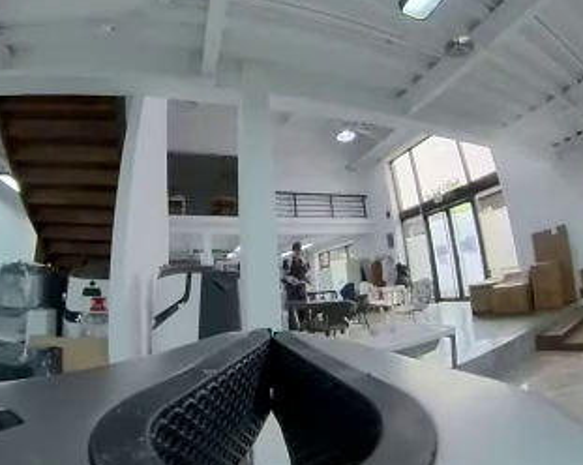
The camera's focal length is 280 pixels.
Which one's further back, the point at (160, 304) or the point at (184, 252)?
(A) the point at (184, 252)
(B) the point at (160, 304)
-> A
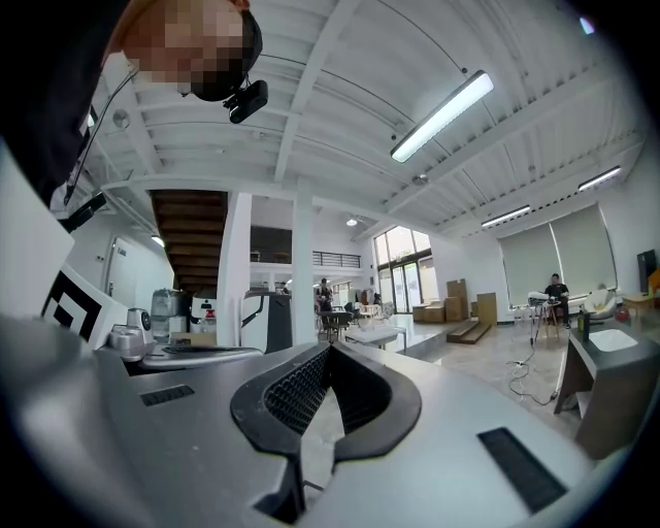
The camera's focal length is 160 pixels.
Which one's further back, the point at (408, 315) or the point at (245, 302)?
(A) the point at (245, 302)
(B) the point at (408, 315)
-> B
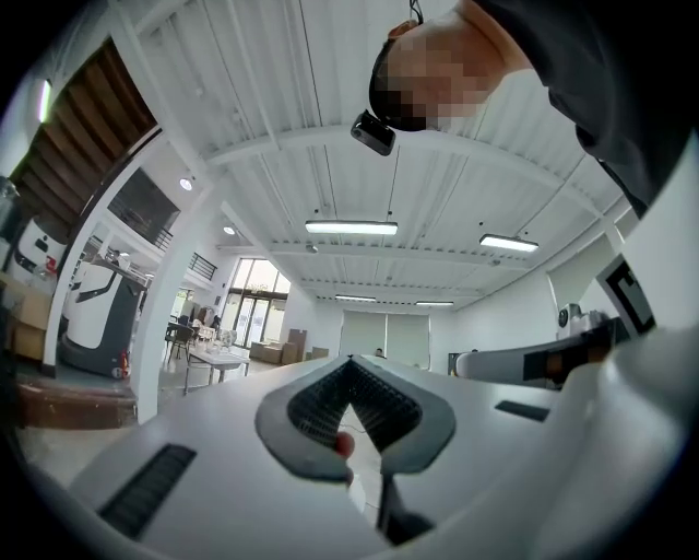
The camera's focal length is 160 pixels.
Which one's further back, the point at (320, 347) or the point at (269, 213)?
(A) the point at (320, 347)
(B) the point at (269, 213)
-> A
